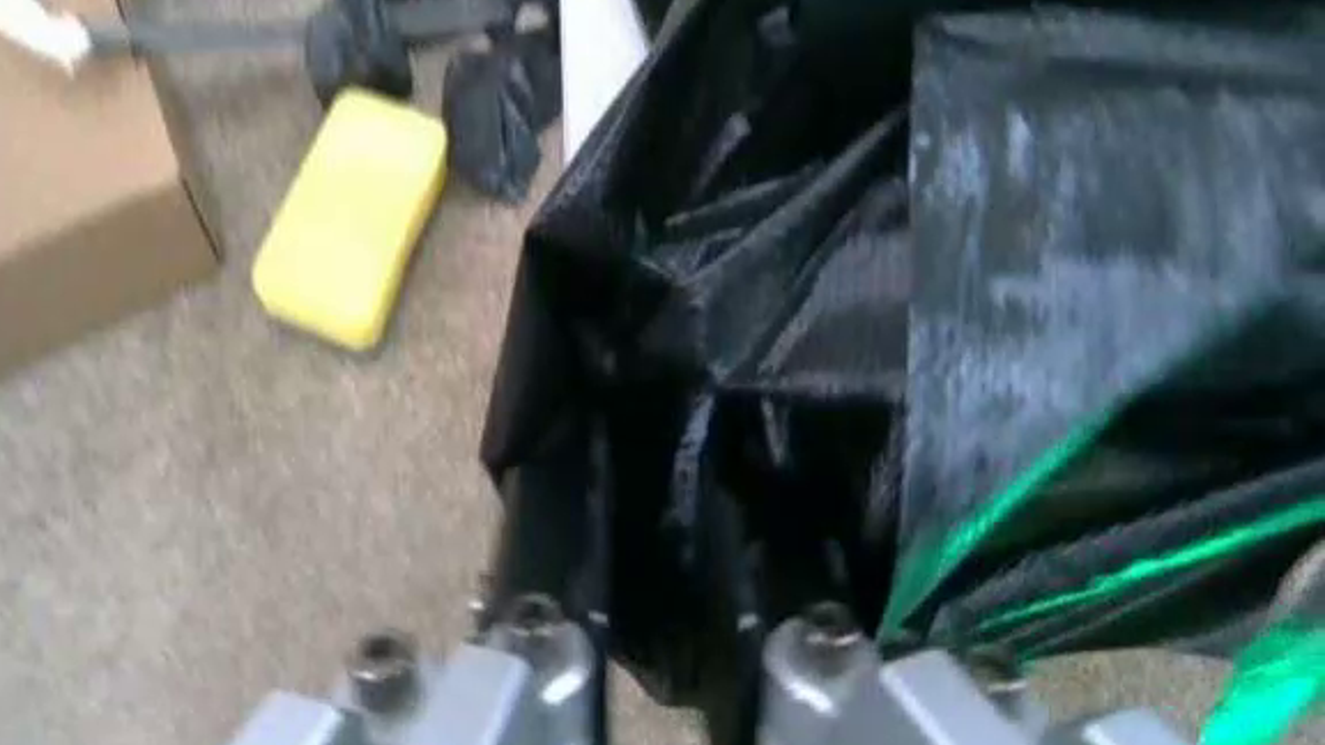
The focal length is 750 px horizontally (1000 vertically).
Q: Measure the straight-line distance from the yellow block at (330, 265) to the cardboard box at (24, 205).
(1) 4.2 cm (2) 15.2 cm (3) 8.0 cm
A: 2
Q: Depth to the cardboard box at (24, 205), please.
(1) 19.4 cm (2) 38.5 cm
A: 2
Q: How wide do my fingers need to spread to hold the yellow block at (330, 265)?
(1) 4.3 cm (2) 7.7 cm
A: 2
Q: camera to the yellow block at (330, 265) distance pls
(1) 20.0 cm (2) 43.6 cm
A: 2
